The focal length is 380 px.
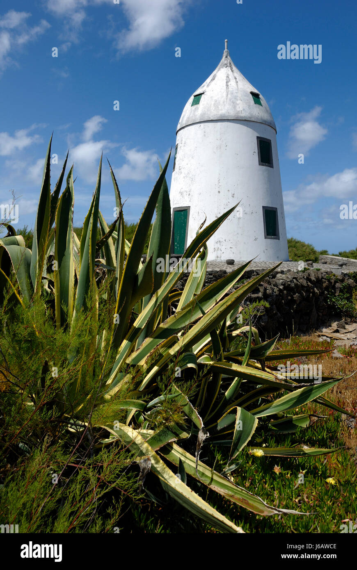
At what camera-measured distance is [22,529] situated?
143 centimetres

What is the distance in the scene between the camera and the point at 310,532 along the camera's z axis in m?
2.01

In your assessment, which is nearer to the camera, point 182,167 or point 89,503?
point 89,503

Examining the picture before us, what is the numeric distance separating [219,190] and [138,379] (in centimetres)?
1152

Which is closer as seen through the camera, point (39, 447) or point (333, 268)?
point (39, 447)

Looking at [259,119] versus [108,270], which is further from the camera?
[259,119]

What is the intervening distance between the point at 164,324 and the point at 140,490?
0.97 meters

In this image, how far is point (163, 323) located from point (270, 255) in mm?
11659

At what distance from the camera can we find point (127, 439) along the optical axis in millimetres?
1887

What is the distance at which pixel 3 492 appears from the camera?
1513mm

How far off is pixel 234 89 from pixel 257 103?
949 mm

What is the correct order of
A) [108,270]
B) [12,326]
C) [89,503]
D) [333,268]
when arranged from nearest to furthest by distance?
[89,503] → [12,326] → [108,270] → [333,268]

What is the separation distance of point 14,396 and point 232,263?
1054 cm

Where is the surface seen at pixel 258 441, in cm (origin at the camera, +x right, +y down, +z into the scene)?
(58, 113, 272)

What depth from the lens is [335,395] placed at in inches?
155

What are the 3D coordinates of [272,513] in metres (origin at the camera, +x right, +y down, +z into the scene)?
(0.42, 1.03, 1.70)

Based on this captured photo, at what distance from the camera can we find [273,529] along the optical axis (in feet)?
6.61

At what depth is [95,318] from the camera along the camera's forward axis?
88.4 inches

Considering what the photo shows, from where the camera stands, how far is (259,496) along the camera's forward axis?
7.24 feet

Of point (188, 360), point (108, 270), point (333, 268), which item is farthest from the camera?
point (333, 268)

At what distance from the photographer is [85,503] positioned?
1526 millimetres

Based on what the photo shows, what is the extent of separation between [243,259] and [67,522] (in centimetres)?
1198

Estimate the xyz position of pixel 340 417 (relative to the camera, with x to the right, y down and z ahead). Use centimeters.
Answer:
(146, 120, 343)
